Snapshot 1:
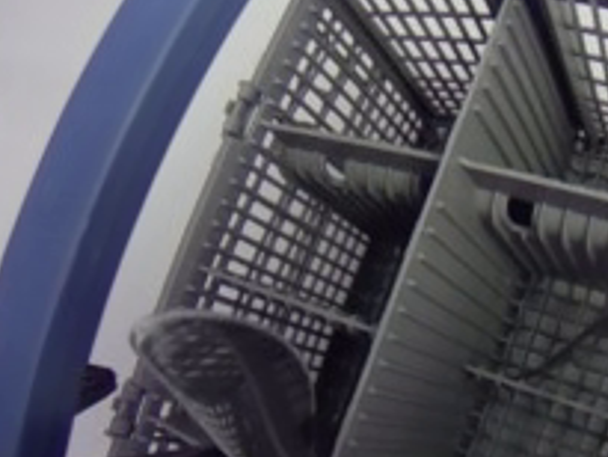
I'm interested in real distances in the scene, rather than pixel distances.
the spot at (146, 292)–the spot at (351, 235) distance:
0.159 m
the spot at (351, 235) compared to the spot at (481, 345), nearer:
the spot at (481, 345)
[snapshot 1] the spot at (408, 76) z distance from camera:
0.252 m
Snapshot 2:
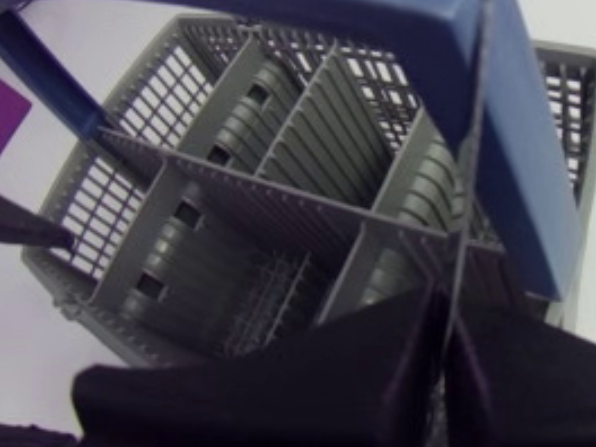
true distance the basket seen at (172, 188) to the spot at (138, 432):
0.179 m
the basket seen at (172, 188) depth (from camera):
0.216 m
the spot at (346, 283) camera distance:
0.155 m
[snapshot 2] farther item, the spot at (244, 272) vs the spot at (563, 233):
the spot at (244, 272)
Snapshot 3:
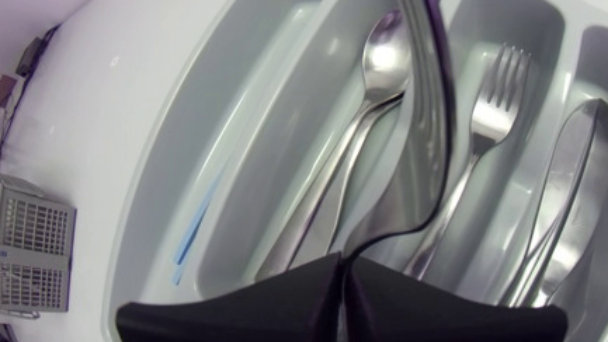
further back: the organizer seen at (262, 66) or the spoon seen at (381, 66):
the organizer
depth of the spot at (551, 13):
0.110 m
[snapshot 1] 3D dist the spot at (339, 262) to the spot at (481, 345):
0.067 m
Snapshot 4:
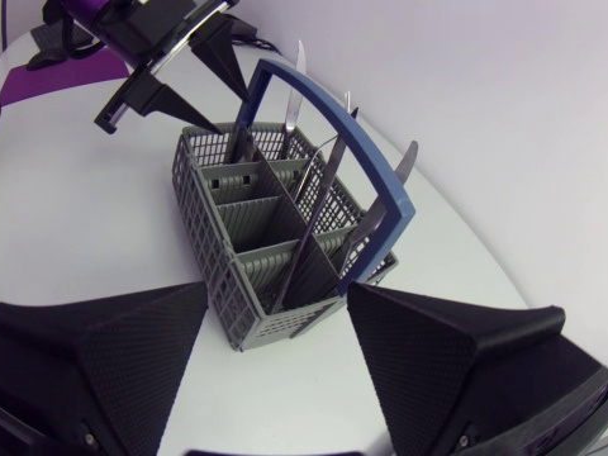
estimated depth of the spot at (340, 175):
0.535 m
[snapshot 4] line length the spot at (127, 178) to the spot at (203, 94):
0.306 m
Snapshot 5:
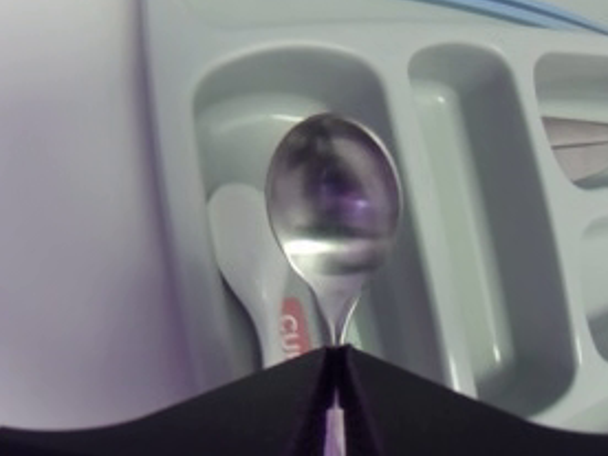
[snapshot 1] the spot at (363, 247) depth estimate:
0.271 m
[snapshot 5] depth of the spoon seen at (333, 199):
0.107 m
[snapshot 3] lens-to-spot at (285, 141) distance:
0.179 m
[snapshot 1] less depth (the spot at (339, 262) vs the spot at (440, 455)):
the spot at (440, 455)
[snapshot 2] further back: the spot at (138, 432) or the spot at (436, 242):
the spot at (436, 242)
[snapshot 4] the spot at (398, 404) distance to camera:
0.071 m
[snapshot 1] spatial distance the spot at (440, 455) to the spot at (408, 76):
0.141 m
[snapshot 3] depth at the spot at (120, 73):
0.371 m
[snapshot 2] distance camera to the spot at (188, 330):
0.240 m
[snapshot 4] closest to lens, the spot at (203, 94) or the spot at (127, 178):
the spot at (127, 178)
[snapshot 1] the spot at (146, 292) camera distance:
0.377 m
